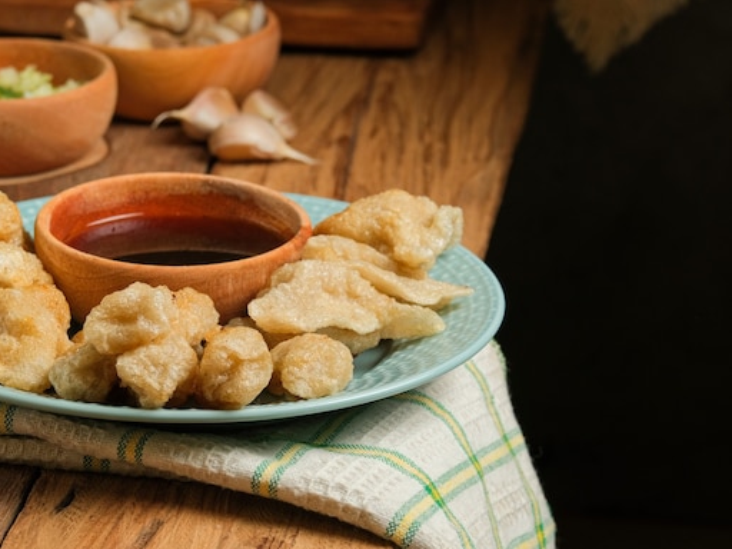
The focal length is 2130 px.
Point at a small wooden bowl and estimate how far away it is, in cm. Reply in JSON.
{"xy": [169, 233], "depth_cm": 81.3}
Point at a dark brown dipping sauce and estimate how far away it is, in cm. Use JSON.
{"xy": [175, 240], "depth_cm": 81.0}
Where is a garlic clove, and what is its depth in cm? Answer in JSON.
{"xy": [252, 140], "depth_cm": 103.9}
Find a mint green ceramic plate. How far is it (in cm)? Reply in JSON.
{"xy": [368, 383], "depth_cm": 73.3}
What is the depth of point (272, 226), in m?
0.810
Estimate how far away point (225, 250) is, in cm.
80.8
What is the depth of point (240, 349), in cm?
70.1
